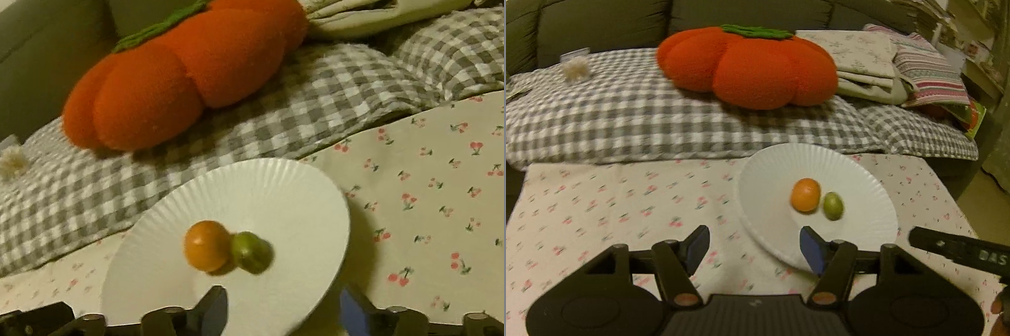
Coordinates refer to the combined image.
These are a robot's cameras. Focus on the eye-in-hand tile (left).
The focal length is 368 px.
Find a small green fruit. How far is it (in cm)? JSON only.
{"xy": [252, 252], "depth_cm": 27.8}
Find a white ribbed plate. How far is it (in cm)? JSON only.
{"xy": [285, 185], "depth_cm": 31.1}
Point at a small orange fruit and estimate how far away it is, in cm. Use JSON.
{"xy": [207, 245], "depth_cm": 28.3}
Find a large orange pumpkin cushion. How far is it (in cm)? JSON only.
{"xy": [186, 77], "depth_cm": 35.3}
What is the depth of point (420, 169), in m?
0.310
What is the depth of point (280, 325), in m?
0.211
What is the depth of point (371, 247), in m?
0.270
